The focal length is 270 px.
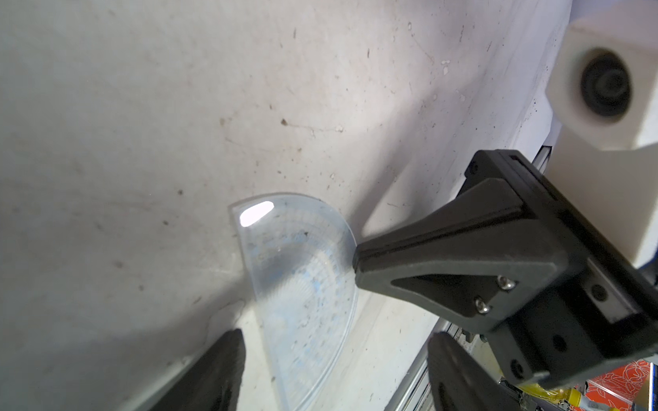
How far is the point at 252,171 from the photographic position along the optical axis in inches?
3.50

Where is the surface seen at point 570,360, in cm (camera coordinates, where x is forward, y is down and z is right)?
(11.0, 6.1, 10.1)

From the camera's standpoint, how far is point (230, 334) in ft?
0.306

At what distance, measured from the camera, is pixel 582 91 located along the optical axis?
8.3cm

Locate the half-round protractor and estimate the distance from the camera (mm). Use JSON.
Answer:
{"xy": [302, 290], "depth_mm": 119}

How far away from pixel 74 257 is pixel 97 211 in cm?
1.1

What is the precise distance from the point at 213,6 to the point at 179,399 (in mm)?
93

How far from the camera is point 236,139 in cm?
8.2

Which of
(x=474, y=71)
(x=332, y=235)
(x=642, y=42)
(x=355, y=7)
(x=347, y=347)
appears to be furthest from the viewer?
(x=474, y=71)

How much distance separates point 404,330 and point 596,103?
0.177 meters

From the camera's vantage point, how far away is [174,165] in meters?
0.073

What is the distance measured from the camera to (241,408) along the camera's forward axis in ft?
0.363

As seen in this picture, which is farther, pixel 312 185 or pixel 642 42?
pixel 312 185

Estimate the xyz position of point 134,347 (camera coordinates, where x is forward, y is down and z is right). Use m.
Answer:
(0.078, 0.037, -0.054)

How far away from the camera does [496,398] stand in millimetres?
66

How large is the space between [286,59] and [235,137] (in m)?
0.030

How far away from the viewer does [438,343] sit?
0.301 ft

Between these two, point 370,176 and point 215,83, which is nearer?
point 215,83
